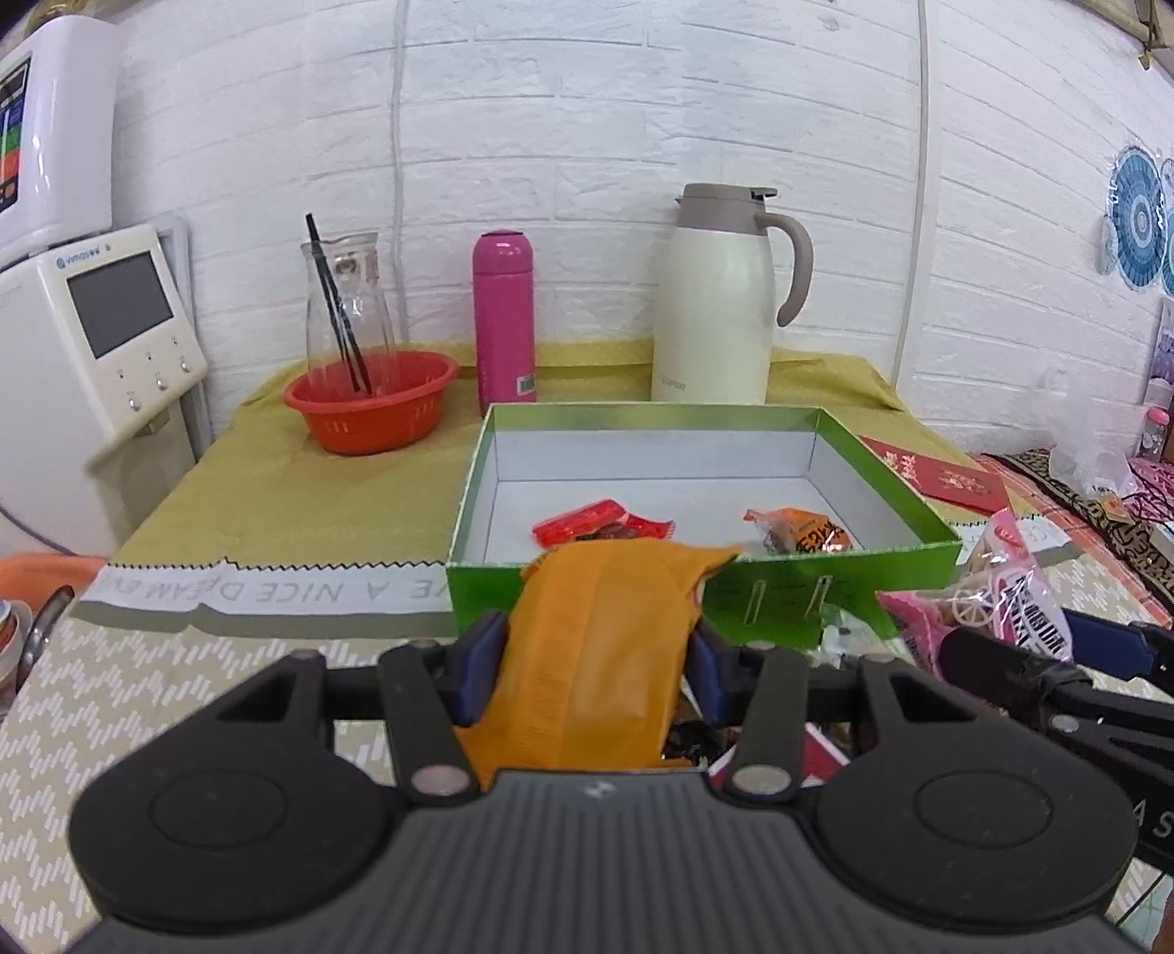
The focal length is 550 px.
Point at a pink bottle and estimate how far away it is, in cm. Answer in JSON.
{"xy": [505, 316], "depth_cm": 53.4}
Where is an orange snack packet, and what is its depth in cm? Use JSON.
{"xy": [602, 646], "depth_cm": 11.9}
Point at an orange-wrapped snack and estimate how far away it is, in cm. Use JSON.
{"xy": [804, 533], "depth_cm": 32.1}
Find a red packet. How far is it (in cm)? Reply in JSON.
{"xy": [588, 523], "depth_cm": 37.9}
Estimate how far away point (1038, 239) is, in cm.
62.7
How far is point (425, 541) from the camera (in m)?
0.38
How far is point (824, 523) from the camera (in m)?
0.33
